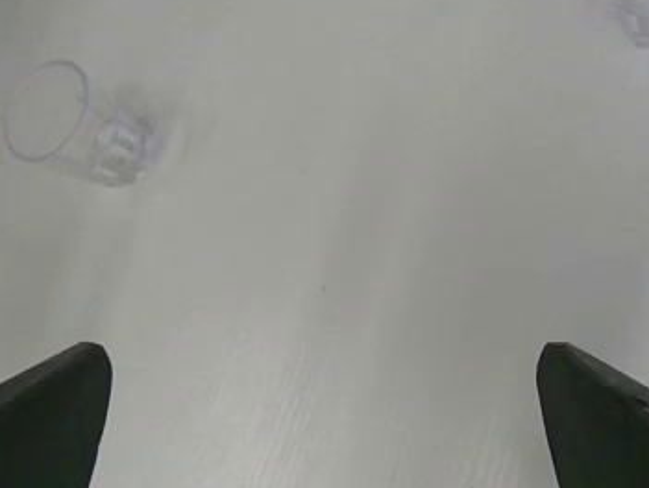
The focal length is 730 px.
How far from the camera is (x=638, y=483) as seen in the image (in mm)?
101

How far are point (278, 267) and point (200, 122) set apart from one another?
0.117 meters

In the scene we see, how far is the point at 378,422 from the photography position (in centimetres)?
36.3

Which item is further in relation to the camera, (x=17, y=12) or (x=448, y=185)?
(x=17, y=12)

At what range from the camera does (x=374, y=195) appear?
398mm

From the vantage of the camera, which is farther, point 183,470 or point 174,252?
point 174,252

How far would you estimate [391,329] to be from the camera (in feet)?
1.225

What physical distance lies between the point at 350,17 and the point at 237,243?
0.151 meters

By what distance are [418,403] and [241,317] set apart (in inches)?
4.56

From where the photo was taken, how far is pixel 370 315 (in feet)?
1.248

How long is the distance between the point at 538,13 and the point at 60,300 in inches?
13.39

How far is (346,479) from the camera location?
362mm

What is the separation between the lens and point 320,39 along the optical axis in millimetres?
441

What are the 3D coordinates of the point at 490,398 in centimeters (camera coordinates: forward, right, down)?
(34.3, 8.0, 7.4)

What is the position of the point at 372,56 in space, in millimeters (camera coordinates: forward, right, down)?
(423, 28, -109)

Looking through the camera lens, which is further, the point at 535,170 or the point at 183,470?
the point at 183,470

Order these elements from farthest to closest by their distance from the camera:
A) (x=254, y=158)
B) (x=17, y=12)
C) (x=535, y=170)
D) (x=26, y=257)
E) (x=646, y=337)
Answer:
1. (x=17, y=12)
2. (x=26, y=257)
3. (x=254, y=158)
4. (x=535, y=170)
5. (x=646, y=337)

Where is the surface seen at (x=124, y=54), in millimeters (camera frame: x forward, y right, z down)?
(510, -139, -132)

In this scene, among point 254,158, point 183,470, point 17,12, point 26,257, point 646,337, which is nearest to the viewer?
point 646,337

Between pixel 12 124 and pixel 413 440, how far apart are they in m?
0.297

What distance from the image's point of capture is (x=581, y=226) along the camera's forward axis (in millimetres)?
346

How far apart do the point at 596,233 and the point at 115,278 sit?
0.288 metres

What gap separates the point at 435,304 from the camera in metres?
0.367
